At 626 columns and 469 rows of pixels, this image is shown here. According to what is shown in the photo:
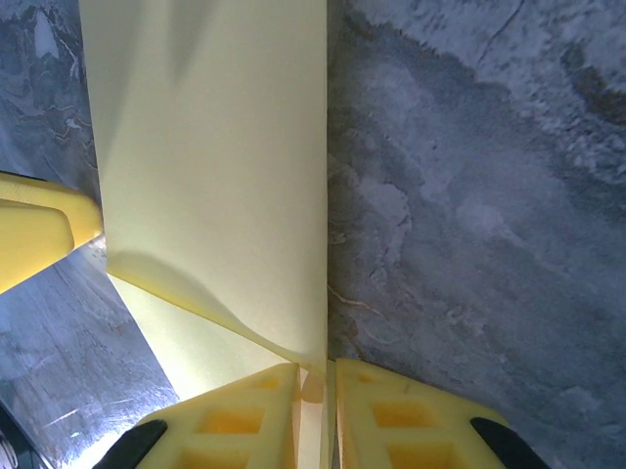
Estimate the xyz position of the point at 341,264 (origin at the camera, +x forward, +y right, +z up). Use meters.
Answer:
(0.092, 0.007, -0.007)

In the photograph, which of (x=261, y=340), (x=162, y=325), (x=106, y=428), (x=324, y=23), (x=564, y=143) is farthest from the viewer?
(x=106, y=428)

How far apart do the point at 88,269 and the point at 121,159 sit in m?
0.069

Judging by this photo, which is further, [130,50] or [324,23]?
[130,50]

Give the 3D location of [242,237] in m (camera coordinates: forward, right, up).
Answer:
(0.109, -0.021, -0.001)

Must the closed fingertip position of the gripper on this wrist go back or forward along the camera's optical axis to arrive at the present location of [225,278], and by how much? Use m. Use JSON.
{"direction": "forward", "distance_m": 0.024}

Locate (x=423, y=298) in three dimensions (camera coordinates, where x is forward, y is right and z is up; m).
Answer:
(0.081, 0.023, -0.014)

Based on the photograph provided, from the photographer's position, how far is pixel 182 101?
11.3 centimetres

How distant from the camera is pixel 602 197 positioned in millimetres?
59

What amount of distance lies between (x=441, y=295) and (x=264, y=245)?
0.049 m

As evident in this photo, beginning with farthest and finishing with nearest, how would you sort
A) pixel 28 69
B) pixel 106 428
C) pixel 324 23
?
1. pixel 106 428
2. pixel 28 69
3. pixel 324 23

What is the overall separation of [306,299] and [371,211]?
1.19 inches

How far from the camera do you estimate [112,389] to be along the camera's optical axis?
19.1 cm

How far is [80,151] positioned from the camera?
15.9 cm

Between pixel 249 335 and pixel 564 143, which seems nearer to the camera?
pixel 564 143

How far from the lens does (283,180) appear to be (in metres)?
0.097

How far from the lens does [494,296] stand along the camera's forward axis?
72 mm

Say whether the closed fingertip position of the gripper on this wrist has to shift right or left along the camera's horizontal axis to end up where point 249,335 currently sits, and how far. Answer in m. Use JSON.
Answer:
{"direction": "left", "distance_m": 0.021}

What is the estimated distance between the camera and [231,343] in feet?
0.401

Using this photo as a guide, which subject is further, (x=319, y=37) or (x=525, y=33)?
(x=319, y=37)

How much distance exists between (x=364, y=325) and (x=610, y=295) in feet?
0.159

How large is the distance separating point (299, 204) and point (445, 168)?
0.037 meters

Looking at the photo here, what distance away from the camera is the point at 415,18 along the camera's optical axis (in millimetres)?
70

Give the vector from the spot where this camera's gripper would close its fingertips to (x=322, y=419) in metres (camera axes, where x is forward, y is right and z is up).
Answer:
(0.011, 0.001, -0.015)

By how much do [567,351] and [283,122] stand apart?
76 mm

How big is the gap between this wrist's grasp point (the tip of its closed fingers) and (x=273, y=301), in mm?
25

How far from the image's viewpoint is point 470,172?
70 mm
